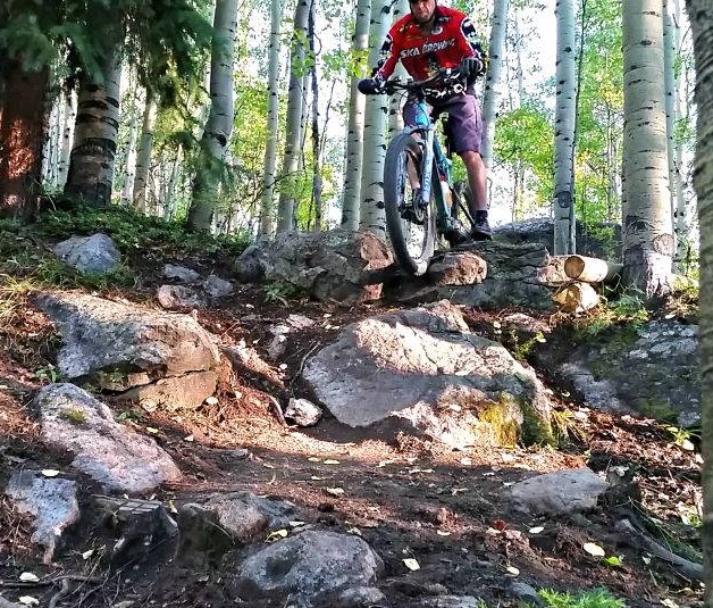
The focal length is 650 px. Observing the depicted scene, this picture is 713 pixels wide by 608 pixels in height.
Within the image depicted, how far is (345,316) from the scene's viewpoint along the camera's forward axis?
5.99 m

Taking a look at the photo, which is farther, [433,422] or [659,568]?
[433,422]

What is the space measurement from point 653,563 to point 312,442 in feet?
7.19

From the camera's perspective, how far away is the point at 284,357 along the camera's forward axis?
536 cm

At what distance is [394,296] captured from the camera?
21.2 feet

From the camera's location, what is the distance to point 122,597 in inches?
93.5

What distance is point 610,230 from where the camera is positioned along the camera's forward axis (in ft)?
43.6

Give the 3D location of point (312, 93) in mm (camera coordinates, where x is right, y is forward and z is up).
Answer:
(-1453, 21855, 6941)

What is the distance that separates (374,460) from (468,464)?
0.57 m

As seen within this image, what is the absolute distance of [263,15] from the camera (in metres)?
26.9

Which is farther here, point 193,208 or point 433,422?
point 193,208

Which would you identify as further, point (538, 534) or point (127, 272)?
point (127, 272)

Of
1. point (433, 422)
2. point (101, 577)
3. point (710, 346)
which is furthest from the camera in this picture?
point (433, 422)

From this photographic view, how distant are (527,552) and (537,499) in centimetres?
56

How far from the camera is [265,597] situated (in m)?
2.21

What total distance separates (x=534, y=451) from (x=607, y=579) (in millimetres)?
1807

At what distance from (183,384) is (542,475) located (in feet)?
7.65

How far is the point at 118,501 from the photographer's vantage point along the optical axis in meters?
2.85

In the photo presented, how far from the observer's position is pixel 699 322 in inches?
46.3

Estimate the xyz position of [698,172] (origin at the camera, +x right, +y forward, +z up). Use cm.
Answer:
(63, 122, 24)

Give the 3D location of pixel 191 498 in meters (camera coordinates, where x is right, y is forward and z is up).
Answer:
(-0.76, 2.97, -0.89)

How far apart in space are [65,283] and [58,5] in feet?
8.29

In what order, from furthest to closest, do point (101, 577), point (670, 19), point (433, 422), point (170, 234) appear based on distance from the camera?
point (670, 19) → point (170, 234) → point (433, 422) → point (101, 577)
